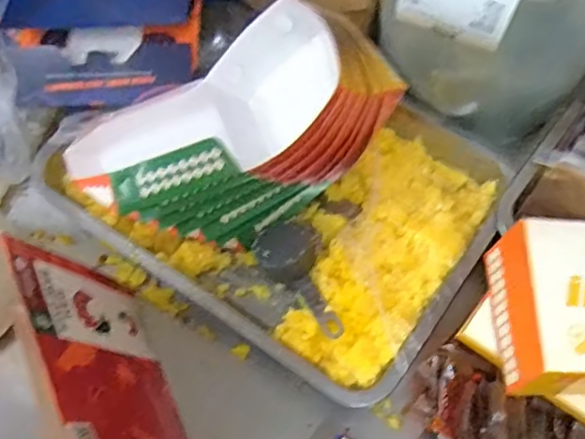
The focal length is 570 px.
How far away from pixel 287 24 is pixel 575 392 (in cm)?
38.0

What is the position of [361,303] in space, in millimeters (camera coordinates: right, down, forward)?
(63, 78, 508)

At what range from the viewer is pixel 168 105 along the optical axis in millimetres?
540

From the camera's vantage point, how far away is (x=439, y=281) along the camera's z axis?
518 millimetres

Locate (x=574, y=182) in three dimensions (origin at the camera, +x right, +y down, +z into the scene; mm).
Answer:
(272, -32, 553)

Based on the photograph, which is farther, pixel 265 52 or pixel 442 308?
pixel 265 52

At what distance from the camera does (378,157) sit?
59.5 cm

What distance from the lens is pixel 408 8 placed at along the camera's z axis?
0.45 m

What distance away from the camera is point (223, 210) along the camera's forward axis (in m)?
0.54

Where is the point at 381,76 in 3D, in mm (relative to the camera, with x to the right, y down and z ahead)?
(75, -113, 499)

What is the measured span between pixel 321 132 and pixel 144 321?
0.24 m

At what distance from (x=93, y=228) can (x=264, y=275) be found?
189mm

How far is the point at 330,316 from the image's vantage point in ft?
1.64

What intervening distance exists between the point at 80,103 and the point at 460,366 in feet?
1.39

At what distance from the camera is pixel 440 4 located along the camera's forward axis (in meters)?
0.44

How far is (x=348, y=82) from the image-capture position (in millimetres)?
466

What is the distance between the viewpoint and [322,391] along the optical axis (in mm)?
474

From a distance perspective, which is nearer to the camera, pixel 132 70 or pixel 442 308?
pixel 442 308

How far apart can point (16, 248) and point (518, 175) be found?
455 millimetres

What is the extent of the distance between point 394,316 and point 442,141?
212 millimetres
